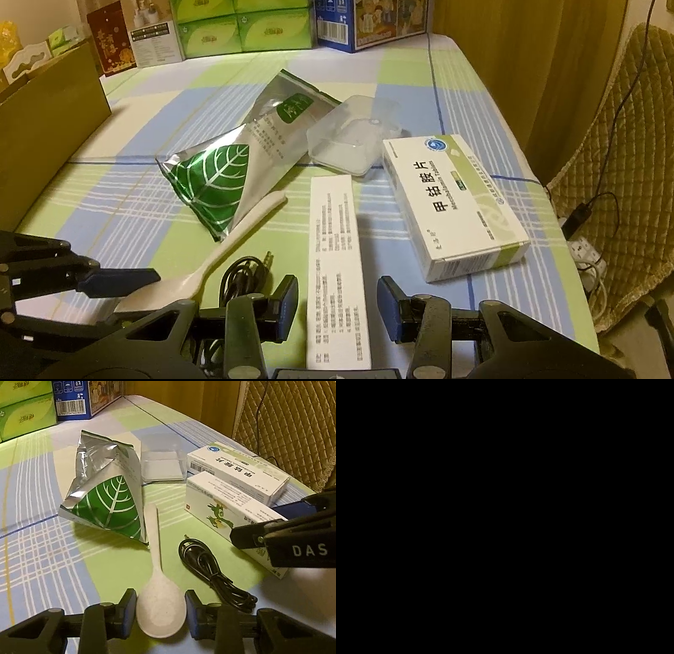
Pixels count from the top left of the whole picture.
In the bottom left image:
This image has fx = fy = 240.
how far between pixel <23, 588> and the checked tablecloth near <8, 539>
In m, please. 0.070 meters
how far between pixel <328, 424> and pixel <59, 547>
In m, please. 0.729 meters
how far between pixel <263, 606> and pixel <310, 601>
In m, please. 0.048 meters
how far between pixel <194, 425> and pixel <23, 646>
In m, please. 0.457 meters
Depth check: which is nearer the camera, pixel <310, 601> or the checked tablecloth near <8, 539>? Pixel <310, 601>
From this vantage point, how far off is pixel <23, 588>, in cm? 16.3 centimeters
